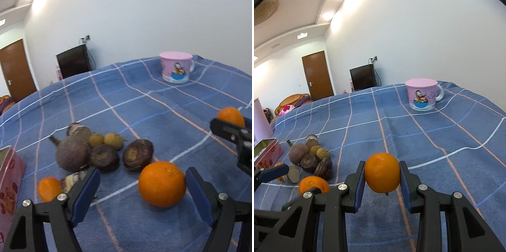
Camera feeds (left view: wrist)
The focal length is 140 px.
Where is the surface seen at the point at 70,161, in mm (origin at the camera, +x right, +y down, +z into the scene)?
(-68, 41, 150)

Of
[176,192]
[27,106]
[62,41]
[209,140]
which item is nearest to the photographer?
[176,192]

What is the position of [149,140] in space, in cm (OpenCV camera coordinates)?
(3.4, 2.0, 19.1)

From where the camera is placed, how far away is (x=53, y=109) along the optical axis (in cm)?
34.6

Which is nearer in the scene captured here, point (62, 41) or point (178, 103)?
point (178, 103)

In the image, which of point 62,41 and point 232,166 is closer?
point 232,166

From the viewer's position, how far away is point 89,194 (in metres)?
0.085

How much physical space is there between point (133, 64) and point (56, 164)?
1.230 feet

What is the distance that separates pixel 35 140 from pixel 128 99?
237 mm

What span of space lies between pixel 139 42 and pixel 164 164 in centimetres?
126.5

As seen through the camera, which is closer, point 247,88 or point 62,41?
point 247,88

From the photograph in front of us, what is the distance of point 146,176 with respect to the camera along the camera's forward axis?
10.9 centimetres

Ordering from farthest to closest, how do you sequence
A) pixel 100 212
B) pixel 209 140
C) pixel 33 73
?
pixel 33 73 > pixel 209 140 > pixel 100 212

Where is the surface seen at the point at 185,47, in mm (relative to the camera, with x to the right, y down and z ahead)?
(441, -625, 859)

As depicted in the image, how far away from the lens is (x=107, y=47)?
1327mm

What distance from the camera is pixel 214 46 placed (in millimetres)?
704

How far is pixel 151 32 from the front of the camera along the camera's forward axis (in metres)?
0.947

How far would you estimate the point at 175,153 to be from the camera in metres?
0.163

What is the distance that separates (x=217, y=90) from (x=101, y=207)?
365mm

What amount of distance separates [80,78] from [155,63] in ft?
0.836

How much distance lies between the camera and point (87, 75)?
1.287ft

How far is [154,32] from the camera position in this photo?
0.928 meters

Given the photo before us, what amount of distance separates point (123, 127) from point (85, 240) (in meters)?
0.177
